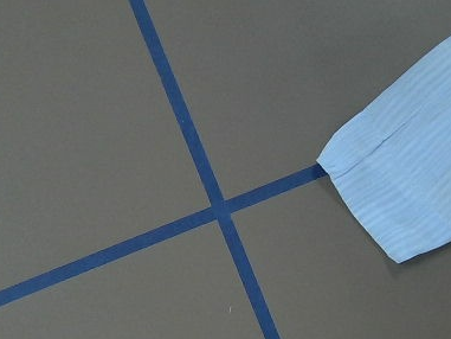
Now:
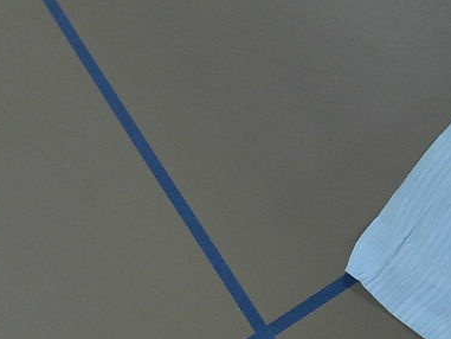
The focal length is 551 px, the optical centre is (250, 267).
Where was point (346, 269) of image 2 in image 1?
[317, 159]
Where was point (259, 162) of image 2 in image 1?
[251, 25]
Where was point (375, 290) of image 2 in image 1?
[342, 187]
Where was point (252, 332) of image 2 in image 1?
[209, 205]
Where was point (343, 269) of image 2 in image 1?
[315, 159]
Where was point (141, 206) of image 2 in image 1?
[113, 45]
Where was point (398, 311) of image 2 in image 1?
[359, 212]
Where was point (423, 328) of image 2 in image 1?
[380, 235]
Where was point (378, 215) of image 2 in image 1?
[362, 110]
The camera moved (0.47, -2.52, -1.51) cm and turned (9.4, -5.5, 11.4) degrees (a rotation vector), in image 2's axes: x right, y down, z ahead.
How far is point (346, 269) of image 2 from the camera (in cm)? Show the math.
In image 1: (317, 159)
Lens distortion: small
Corrected for the turn = (317, 159) rotated by (-9.4, 5.5, -11.4) degrees = (356, 233)
Shift in y = 233 - 269 = -36 px
Pixels from centre = 233 - 267 = -34 px
Depth = (focal length * move down - pixels from centre * move ahead) / shift = (551 * (-2.52) - (-34) * (-1.51)) / (-36) = (-1388.52 - 51.34) / (-36) = -1439.86 / (-36) = 40.0 cm
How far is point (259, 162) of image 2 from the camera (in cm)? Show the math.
In image 1: (251, 25)
Lens distortion: small
Corrected for the turn = (251, 25) rotated by (-9.4, 5.5, -11.4) degrees = (266, 125)
Shift in y = 125 - 162 = -37 px
Pixels from centre = 125 - 267 = -142 px
Depth = (focal length * move down - pixels from centre * move ahead) / shift = (551 * (-2.52) - (-142) * (-1.51)) / (-37) = (-1388.52 - 214.42) / (-37) = -1602.94 / (-37) = 43.3 cm
